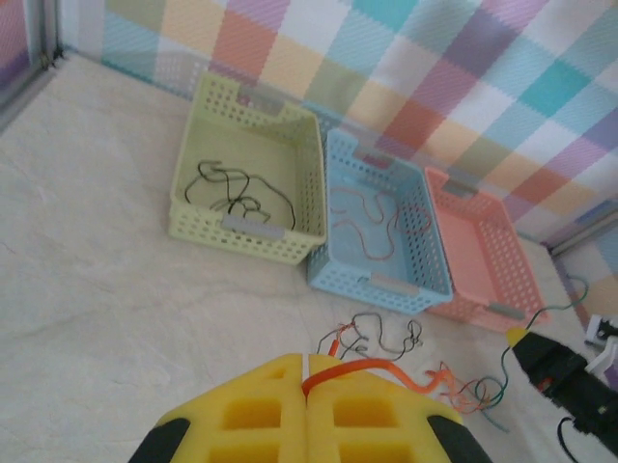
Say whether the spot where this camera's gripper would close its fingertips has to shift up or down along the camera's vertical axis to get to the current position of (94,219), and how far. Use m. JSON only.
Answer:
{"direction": "up", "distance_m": 0.052}

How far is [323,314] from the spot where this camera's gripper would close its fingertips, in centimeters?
45.3

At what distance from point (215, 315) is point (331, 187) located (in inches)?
13.48

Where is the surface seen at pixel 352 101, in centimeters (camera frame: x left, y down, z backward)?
(-9.2, -24.4, -70.5)

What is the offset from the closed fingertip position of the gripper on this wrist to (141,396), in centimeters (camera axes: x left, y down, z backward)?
(16.5, 13.1, -28.8)

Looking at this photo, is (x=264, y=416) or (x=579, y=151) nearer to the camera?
(x=264, y=416)

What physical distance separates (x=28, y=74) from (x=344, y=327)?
627 mm

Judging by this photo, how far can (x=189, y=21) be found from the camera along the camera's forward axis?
23.92 inches

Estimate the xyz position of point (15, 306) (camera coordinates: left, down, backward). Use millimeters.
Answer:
(290, 74, -379)

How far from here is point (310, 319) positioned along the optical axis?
0.523 metres

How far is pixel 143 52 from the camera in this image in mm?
647

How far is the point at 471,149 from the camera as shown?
30.51 inches

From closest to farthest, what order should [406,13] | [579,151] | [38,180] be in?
[38,180], [406,13], [579,151]

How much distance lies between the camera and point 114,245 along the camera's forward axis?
46.1 centimetres

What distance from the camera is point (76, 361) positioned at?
1.228ft

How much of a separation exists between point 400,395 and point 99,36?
0.756 meters

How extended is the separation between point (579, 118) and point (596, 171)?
0.550ft

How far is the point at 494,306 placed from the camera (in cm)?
58.3

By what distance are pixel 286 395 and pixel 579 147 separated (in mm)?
918

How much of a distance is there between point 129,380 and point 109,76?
50.2 cm

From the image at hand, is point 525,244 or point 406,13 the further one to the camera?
point 525,244

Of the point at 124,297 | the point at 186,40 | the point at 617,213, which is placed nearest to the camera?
the point at 124,297

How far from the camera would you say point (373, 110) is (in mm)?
716

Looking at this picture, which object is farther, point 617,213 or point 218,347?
point 617,213

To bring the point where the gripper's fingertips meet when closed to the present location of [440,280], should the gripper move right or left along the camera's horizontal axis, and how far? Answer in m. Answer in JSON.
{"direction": "right", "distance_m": 0.211}

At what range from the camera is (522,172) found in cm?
81.8

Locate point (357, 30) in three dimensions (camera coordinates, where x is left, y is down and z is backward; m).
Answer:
(-0.088, -0.328, -0.609)
